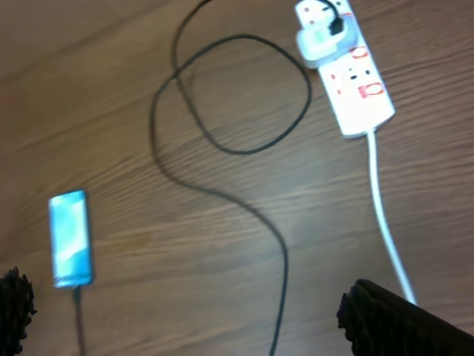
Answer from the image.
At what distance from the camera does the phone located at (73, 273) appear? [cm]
53 centimetres

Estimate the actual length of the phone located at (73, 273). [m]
0.16 metres

